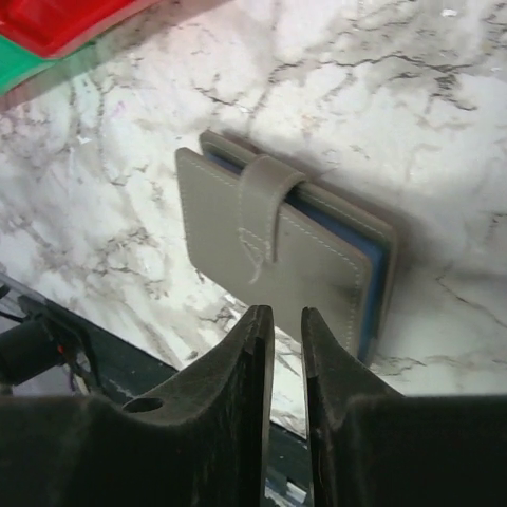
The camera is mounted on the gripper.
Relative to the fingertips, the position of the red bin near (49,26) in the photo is higher.
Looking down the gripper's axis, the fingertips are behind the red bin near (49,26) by 4.8 inches.
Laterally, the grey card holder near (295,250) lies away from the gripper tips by 0.1 inches to the right.
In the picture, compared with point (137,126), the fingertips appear lower.
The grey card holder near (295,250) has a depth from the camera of 6.6 inches.
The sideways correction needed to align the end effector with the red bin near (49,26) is 4.1 inches to the left.
